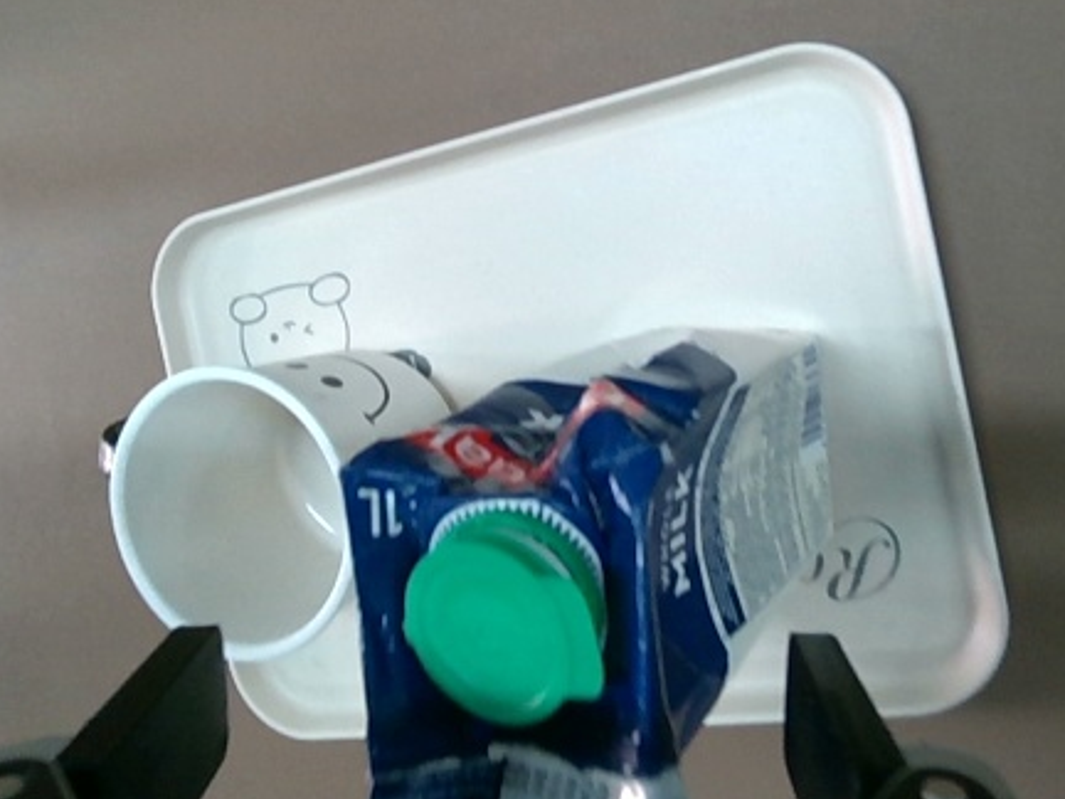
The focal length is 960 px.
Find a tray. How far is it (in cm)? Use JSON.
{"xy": [745, 193], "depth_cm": 32.5}
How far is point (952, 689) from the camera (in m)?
0.31
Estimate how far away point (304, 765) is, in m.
0.41
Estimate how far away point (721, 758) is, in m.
0.34
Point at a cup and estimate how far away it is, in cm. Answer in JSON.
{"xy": [230, 516], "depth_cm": 35.9}
